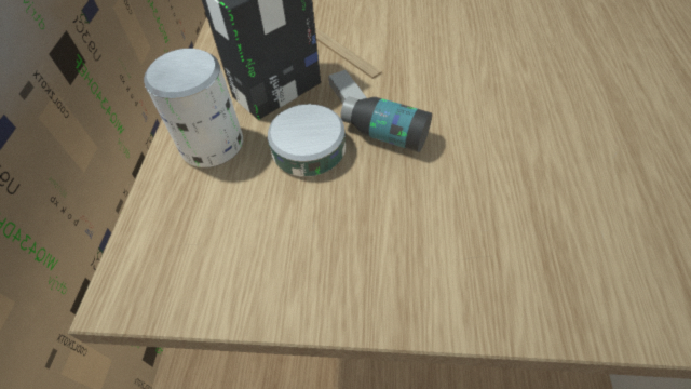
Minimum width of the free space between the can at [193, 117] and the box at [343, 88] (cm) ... 12.9 cm
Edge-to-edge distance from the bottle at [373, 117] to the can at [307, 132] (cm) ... 0.5 cm
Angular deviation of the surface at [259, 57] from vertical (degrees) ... 0 degrees
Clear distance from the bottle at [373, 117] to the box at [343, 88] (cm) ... 0.4 cm
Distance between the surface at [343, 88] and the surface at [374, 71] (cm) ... 6.1 cm
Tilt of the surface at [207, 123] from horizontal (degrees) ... 90 degrees
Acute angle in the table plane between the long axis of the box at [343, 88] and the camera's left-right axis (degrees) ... 64 degrees
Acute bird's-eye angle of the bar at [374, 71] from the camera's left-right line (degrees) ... 49 degrees
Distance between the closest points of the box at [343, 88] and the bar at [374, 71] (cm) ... 2.6 cm
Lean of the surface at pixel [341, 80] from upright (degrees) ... 89 degrees
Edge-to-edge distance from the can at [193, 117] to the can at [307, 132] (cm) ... 3.6 cm
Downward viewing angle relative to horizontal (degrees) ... 54 degrees
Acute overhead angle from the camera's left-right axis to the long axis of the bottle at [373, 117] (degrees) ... 25 degrees
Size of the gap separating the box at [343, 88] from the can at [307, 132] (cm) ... 3.3 cm
